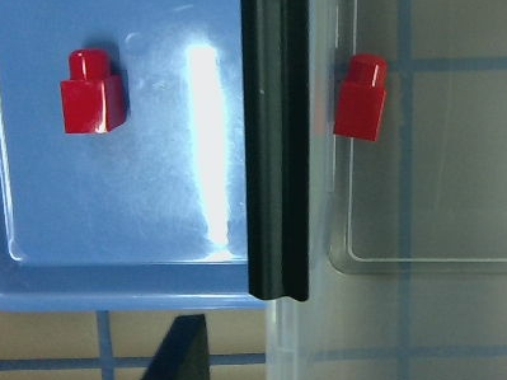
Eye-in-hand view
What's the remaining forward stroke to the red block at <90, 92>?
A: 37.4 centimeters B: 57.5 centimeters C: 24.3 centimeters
C
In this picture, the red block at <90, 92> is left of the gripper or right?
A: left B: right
A
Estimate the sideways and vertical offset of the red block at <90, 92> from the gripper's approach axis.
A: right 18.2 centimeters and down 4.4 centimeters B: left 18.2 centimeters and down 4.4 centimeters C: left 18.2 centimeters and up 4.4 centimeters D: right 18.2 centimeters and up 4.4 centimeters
C
